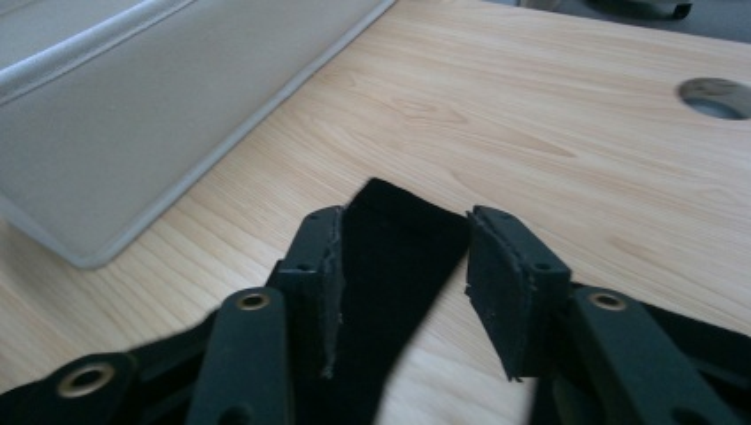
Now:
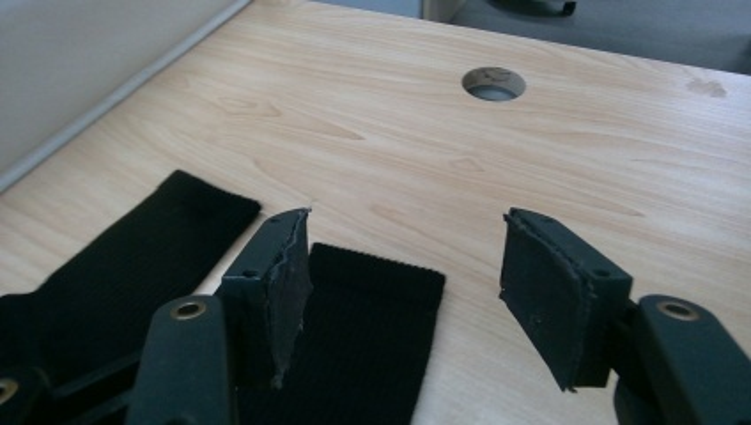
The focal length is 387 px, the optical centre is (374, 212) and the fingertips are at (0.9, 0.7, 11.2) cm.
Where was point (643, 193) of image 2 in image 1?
out of view
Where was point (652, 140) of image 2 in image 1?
out of view
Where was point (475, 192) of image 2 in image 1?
[741, 231]
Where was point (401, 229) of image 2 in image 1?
[658, 271]
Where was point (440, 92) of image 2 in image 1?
[652, 106]
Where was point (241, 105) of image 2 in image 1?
[419, 108]
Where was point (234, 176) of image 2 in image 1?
[433, 188]
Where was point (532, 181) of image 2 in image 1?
out of view
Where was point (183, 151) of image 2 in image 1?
[367, 156]
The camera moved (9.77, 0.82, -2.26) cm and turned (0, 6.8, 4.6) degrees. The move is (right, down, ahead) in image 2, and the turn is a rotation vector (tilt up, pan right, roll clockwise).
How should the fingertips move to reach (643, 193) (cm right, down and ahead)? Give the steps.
Same point in image 1: out of view, so can't triangulate
Depth ≈ 22.4 cm
Right of the camera ≈ 15.8 cm
Down from the camera ≈ -1.1 cm
Offset = (right, down, depth) - fingertips = (15.8, -1.1, 22.4) - (0.9, 0.7, 11.2) = (14.9, -1.8, 11.2) cm
If I closed now, would that point be between the fingertips? no
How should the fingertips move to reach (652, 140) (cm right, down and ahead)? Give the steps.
Same point in image 1: out of view, so can't triangulate
Depth ≈ 25.2 cm
Right of the camera ≈ 18.3 cm
Down from the camera ≈ -4.7 cm
Offset = (right, down, depth) - fingertips = (18.3, -4.7, 25.2) - (0.9, 0.7, 11.2) = (17.4, -5.4, 14.0) cm
If I closed now, would that point be between the fingertips? no
